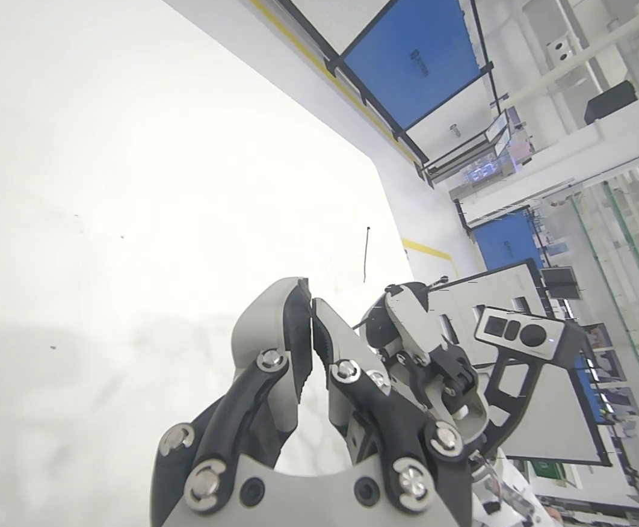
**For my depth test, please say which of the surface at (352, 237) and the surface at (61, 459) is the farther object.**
surface at (352, 237)

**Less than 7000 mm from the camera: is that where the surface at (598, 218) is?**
yes

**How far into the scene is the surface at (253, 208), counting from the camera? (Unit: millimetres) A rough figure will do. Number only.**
337

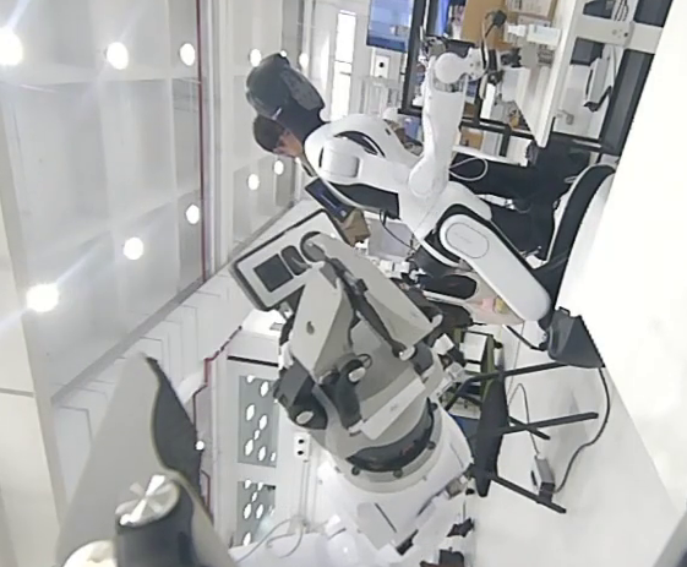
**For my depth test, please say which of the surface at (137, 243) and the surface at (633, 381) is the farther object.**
surface at (137, 243)

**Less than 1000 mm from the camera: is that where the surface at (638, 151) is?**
yes

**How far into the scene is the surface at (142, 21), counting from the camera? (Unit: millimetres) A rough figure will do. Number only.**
5315

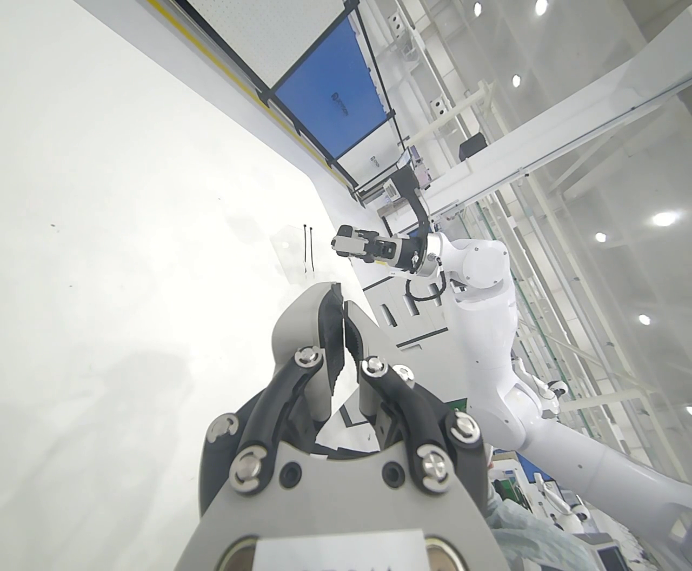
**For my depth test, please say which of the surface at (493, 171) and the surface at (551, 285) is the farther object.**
surface at (551, 285)

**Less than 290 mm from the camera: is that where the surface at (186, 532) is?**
yes

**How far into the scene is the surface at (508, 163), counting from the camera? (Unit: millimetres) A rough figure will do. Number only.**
3198

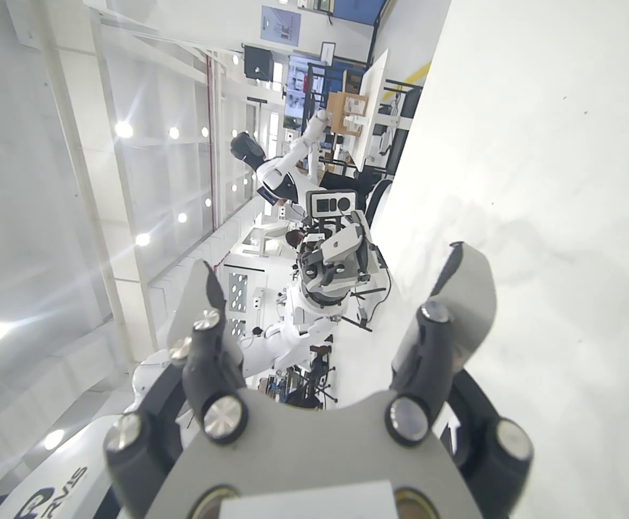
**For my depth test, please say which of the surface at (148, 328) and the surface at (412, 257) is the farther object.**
surface at (148, 328)

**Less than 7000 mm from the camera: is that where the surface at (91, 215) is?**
yes

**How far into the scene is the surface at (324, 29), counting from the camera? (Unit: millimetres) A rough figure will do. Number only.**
4329

